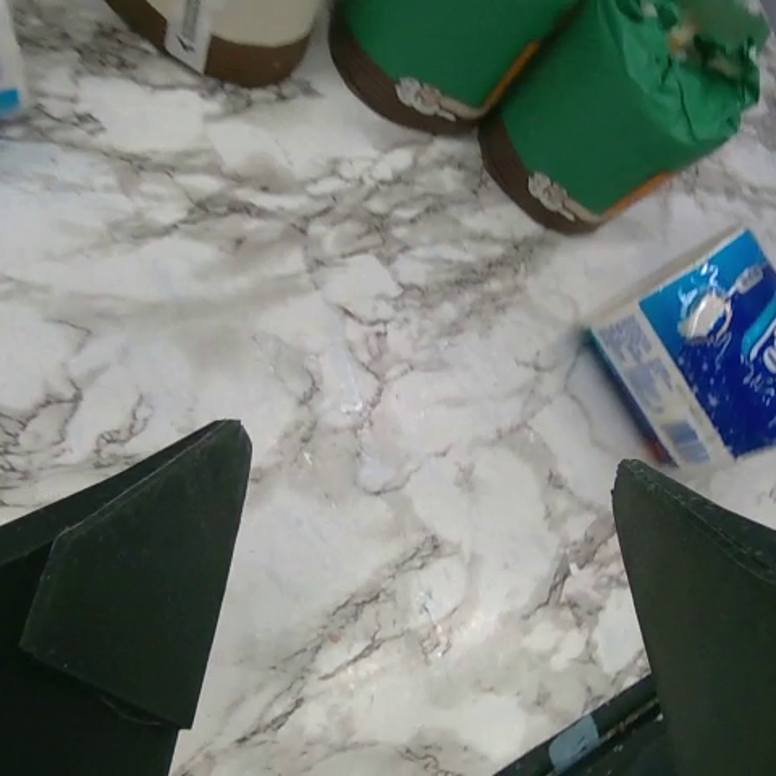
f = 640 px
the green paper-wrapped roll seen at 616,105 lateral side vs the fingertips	right
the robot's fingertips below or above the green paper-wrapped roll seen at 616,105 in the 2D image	below
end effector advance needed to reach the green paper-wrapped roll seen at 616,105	25.1 cm
